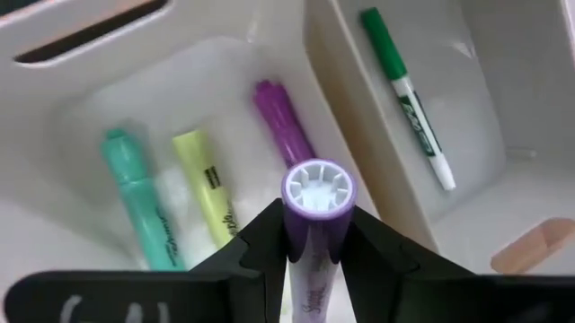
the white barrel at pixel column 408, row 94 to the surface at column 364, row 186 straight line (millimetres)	83
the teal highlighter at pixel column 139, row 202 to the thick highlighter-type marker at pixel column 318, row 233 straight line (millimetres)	116
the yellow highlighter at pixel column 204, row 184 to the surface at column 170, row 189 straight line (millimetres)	26
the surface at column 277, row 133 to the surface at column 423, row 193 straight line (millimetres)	120
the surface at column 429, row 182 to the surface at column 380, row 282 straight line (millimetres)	164
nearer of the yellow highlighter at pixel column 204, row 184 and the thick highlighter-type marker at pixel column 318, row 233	thick highlighter-type marker
